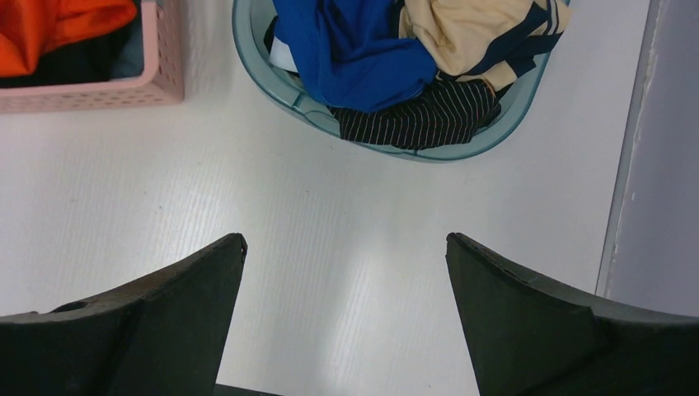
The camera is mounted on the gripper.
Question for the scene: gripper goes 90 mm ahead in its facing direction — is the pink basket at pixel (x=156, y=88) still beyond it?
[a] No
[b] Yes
[b]
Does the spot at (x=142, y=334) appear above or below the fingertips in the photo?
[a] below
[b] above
[a]
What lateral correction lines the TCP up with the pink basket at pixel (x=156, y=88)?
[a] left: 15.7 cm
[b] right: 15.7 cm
[a]
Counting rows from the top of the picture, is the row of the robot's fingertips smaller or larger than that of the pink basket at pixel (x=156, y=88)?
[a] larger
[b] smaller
[a]
